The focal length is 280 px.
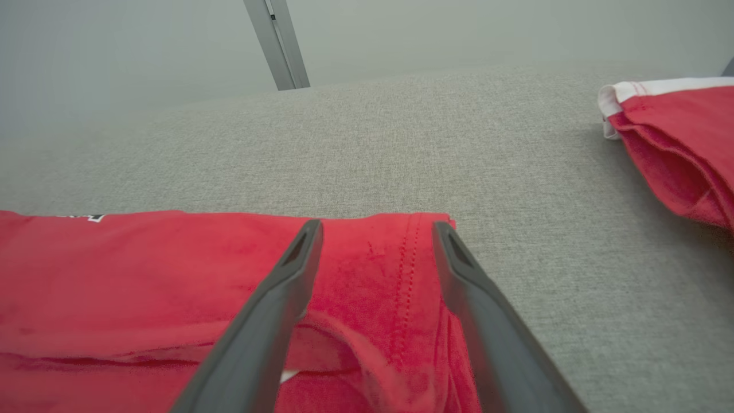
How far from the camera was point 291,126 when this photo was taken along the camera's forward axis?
267 mm

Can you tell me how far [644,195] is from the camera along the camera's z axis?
158 millimetres

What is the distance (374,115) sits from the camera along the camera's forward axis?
261mm

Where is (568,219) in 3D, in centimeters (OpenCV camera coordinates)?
(11.1, 0.9, 15.3)

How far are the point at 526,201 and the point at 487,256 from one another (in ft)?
0.159

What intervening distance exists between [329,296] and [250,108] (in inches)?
10.78

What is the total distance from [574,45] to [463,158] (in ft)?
1.922

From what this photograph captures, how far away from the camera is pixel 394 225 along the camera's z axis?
5.63 inches

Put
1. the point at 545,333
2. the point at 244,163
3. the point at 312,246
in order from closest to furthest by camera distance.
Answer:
the point at 312,246 < the point at 545,333 < the point at 244,163

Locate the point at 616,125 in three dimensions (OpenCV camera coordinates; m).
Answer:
(0.153, -0.048, 0.168)

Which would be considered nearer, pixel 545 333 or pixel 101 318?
pixel 545 333

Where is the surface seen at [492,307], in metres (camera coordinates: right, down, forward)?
(0.032, 0.026, 0.071)

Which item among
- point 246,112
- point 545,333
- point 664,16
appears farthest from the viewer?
point 664,16

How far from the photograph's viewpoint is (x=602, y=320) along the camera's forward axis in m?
0.117

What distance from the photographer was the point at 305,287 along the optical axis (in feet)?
0.277

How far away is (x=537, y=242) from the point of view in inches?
5.75

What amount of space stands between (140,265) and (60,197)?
191 millimetres

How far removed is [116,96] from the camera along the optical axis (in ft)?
2.197

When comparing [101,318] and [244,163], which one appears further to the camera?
[244,163]

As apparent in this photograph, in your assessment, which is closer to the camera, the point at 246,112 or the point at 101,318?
the point at 101,318

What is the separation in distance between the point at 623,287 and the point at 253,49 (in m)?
0.693

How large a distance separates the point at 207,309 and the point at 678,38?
90.6cm

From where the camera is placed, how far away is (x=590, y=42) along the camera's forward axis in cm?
55.6
